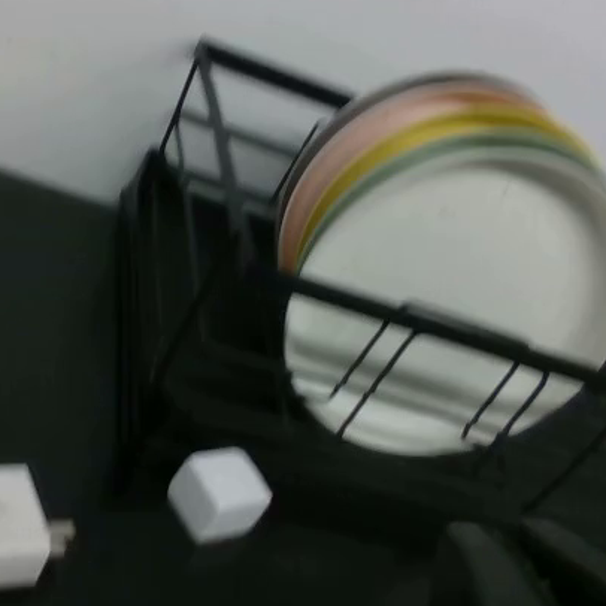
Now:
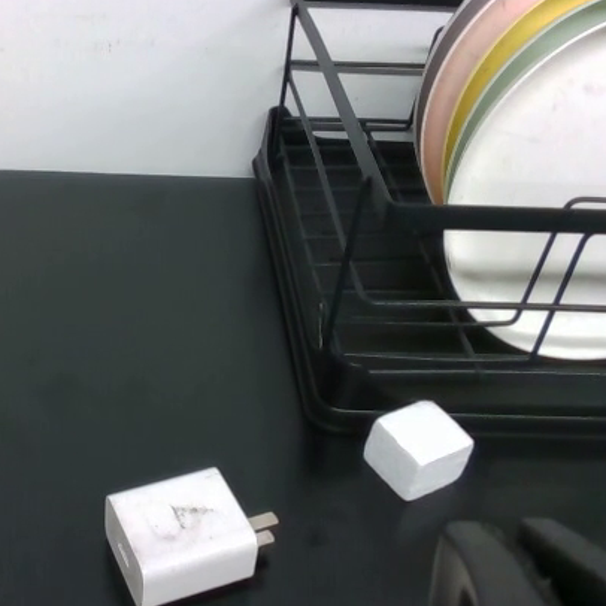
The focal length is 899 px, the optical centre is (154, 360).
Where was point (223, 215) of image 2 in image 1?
[83, 234]
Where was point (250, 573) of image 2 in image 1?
[33, 580]
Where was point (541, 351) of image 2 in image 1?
[346, 432]
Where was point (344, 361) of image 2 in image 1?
[170, 399]
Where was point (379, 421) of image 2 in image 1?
[192, 457]
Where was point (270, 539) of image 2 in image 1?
[62, 551]
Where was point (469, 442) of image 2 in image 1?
[267, 496]
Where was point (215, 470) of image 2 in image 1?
[25, 468]
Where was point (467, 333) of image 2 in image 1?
[287, 400]
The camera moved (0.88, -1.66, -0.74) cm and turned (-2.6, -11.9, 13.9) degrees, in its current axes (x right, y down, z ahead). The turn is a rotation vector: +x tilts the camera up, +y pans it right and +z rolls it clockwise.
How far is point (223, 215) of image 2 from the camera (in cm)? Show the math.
Match in image 1: (83, 234)
Lens distortion: small
With the camera's turn undone = (83, 234) rotated by (2.6, 11.9, -13.9) degrees = (235, 190)
Parallax in y = 190 − 215 = -25 px
Pixels from centre = 190 − 360 = -170 px
Depth = (focal length × move down − pixels from centre × move ahead) ÷ parallax = (899 × (-1.66) − (-170) × (-0.74)) ÷ (-25) = (-1492.34 − 125.8) ÷ (-25) = -1618.14 ÷ (-25) = 64.7 cm
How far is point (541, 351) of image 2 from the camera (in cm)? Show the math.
Match in image 1: (346, 432)
Lens distortion: small
With the camera's turn undone = (346, 432) rotated by (2.6, 11.9, -13.9) degrees = (559, 320)
Parallax in y = 320 − 351 = -31 px
Pixels from centre = 320 − 360 = -40 px
Depth = (focal length × move down − pixels from centre × move ahead) ÷ parallax = (899 × (-1.66) − (-40) × (-0.74)) ÷ (-31) = (-1492.34 − 29.6) ÷ (-31) = -1521.94 ÷ (-31) = 49.1 cm
